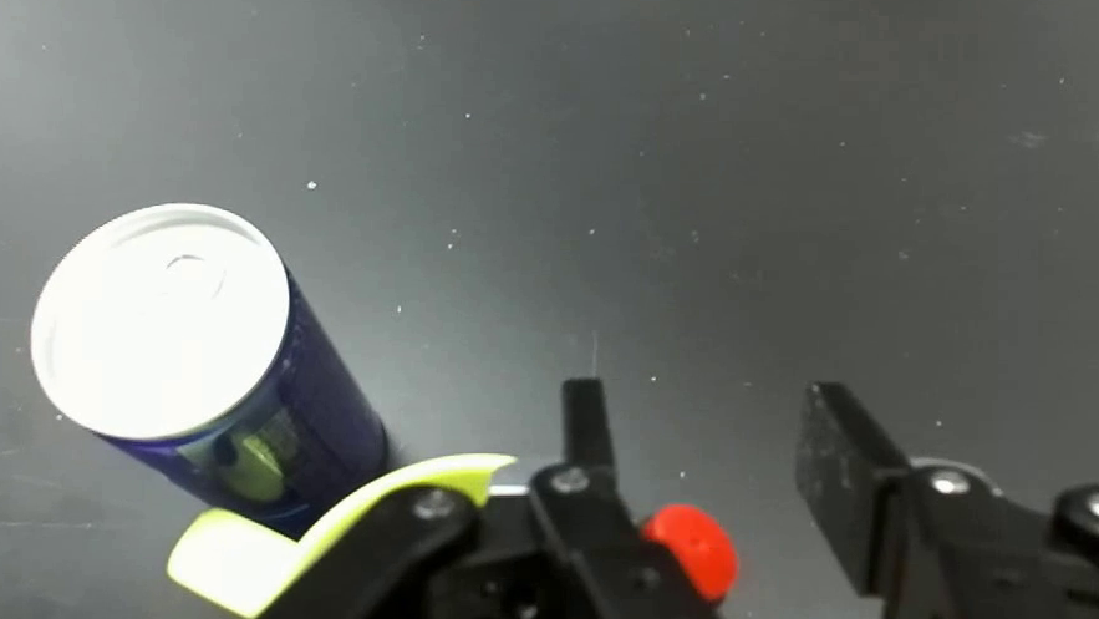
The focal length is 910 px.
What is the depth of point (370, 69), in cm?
33.6
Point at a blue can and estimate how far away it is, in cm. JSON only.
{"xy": [188, 365], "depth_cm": 17.7}
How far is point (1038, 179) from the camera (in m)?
0.309
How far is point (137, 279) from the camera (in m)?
0.185
